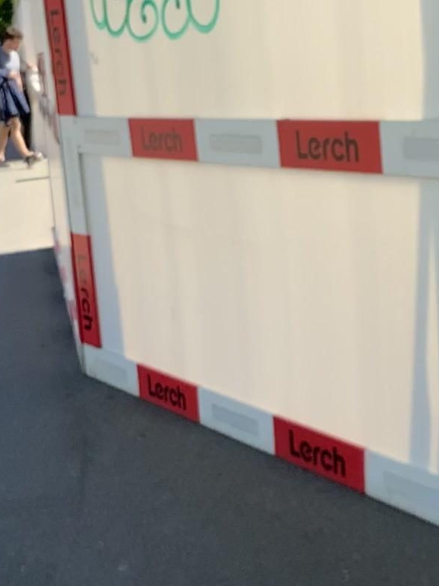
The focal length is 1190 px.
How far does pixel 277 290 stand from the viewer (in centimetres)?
392

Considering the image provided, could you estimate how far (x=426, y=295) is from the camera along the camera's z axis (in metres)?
3.27

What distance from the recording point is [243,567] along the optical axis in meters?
3.20

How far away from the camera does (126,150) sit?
4631 millimetres

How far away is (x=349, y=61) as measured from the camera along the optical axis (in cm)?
336

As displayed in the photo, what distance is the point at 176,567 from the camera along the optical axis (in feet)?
10.6

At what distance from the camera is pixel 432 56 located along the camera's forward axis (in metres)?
3.06

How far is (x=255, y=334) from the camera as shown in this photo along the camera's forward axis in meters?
4.09
